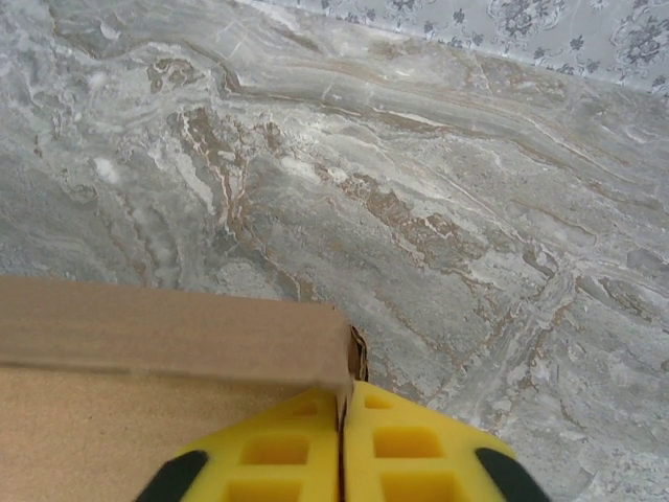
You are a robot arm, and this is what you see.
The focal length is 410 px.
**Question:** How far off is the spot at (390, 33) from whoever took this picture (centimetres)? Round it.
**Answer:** Its depth is about 42 centimetres.

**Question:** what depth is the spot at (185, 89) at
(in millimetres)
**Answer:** It's 373 millimetres away.

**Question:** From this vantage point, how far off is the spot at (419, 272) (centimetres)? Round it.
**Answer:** 29 centimetres from the camera.

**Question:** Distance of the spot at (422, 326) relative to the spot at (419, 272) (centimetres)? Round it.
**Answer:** It comes to 4 centimetres.

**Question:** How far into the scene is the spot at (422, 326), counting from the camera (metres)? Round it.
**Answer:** Its depth is about 0.27 metres.

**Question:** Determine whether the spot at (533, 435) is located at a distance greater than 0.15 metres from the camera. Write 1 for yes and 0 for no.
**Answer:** 1

